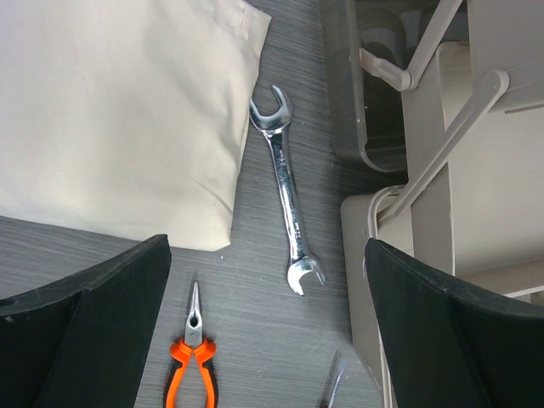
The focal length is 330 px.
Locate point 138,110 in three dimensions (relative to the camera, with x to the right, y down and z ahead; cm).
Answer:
(-11.7, -8.3, 29.0)

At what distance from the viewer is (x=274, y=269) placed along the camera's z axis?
366 millimetres

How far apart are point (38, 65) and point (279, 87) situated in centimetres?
21.1

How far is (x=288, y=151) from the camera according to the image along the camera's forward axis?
35.5 centimetres

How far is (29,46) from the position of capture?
261 millimetres

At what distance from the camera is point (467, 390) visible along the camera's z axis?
2.96 inches

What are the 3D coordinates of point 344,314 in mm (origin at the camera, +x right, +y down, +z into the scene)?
(84, 127, 386)

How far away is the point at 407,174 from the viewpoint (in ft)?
0.885

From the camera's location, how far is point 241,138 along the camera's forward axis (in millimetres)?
338

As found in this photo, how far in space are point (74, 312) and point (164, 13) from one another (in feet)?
0.951

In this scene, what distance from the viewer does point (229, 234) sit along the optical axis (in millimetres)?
326

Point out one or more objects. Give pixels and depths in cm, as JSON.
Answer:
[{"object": "pliers", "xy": [195, 327], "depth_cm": 33.9}, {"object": "silver wrench", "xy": [285, 191], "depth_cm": 35.7}]

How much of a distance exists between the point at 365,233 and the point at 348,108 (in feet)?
0.349

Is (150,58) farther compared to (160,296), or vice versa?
(150,58)

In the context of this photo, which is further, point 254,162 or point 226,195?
point 254,162

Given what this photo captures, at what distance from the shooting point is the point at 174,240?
1.047ft

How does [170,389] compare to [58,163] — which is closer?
[58,163]

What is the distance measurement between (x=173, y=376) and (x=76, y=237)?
0.171 metres
